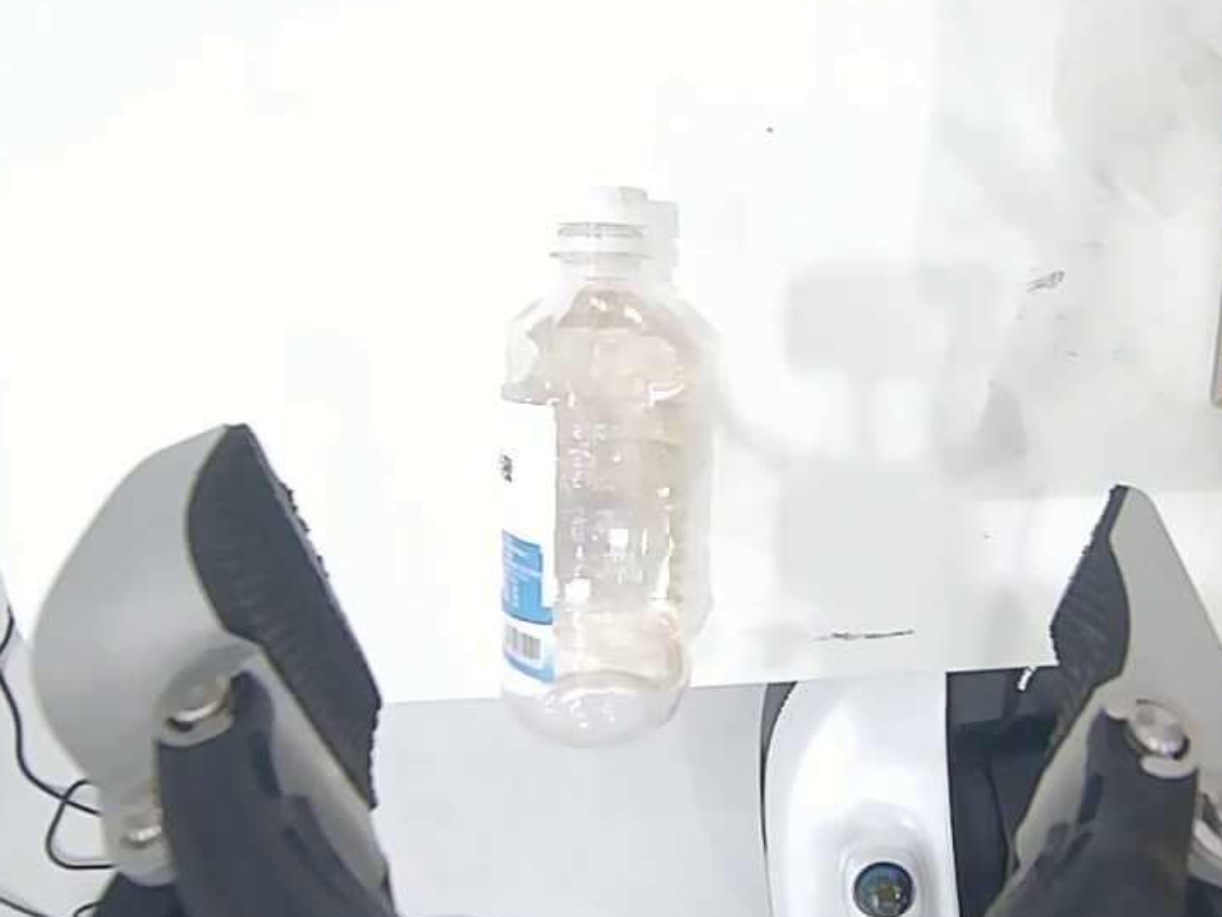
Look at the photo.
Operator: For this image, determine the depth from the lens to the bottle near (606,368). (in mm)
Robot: About 274 millimeters.
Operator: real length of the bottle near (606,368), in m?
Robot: About 0.191 meters.
